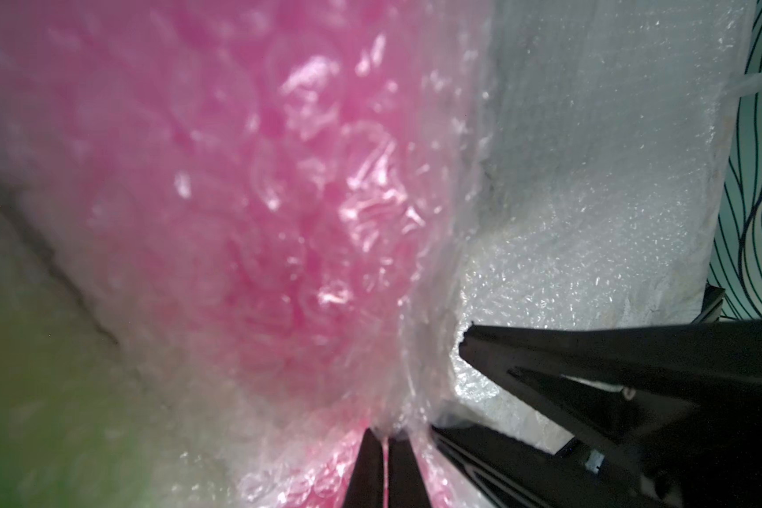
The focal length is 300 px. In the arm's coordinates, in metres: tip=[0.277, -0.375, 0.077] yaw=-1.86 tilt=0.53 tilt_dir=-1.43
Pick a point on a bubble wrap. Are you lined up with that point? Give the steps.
Bubble wrap: at (614, 103)
Where the gripper would land: (328, 350)
Error right in the image ≈ 0.208 m
Error up in the image ≈ 0.124 m
Image right, in the arm's axes = (cos(yaw), sin(yaw)) = (cos(-1.86), sin(-1.86)) = (-0.285, -0.958)
Image up, in the arm's axes = (-sin(yaw), cos(yaw)) = (0.958, -0.285)
Move = error right · image right + error up · image up = 0.208 · (-0.285, -0.958) + 0.124 · (0.958, -0.285) = (0.060, -0.235) m
Target = tip + move = (0.277, -0.375) + (0.060, -0.235) = (0.337, -0.610) m
Distance to move = √(0.060² + (-0.235)²) = 0.243 m
Lined up (within 0.02 m)? 0.243 ≥ 0.02, so no
